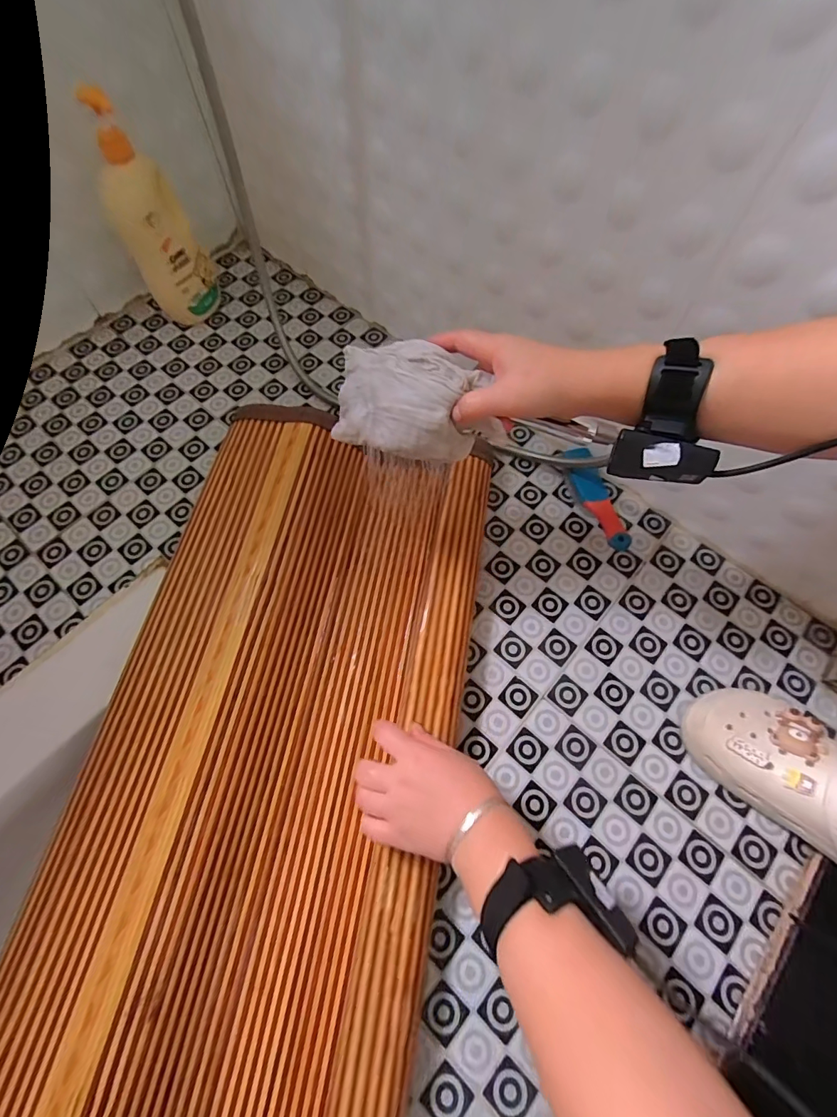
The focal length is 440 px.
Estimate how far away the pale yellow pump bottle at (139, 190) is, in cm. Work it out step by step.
Endpoints: (76, 88), (206, 318)
Real size ~ 38.9 cm
Apparent size = sqrt((206 - 76)**2 + (318 - 88)**2) = 264 px
Distance = focal length * real size / apparent size = 440 * 38.9 / 264 = 64.8 cm
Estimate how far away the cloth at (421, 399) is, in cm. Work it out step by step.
Endpoints: (331, 431), (504, 431)
Real size ~ 15.0 cm
Apparent size = 504 - 331 = 173 px
Distance = focal length * real size / apparent size = 440 * 15.0 / 173 = 38.2 cm
